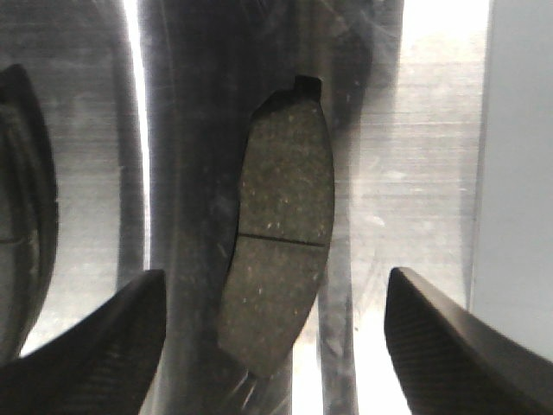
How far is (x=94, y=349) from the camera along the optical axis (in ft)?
0.237

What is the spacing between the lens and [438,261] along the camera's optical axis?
16.3 cm

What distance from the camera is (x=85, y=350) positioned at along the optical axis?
7.2 cm

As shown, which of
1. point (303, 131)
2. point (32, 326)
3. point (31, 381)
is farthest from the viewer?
point (32, 326)

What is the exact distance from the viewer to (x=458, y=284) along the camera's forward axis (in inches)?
6.49

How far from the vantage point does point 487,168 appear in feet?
0.516

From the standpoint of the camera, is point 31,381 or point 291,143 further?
point 291,143

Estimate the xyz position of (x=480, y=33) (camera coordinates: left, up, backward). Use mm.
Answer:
(-72, 56, -150)

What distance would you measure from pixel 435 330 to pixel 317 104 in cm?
9.0

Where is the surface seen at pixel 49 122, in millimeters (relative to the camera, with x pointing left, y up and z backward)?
(85, 27, -162)

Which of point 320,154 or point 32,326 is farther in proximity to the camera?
point 32,326

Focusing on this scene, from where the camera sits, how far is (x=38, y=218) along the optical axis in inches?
6.31

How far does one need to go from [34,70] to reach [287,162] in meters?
0.100

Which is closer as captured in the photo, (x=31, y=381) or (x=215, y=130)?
(x=31, y=381)

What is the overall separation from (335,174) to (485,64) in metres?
0.064

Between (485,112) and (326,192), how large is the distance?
6.4cm

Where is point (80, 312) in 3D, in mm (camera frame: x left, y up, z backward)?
(80, -49, -177)

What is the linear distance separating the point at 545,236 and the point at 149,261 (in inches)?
6.03

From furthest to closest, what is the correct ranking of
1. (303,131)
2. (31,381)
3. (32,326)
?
(32,326)
(303,131)
(31,381)

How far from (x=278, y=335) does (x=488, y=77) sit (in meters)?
0.121

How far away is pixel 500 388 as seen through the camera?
62 millimetres

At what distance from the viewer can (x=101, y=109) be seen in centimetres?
16.2

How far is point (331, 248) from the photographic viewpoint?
16.4 cm
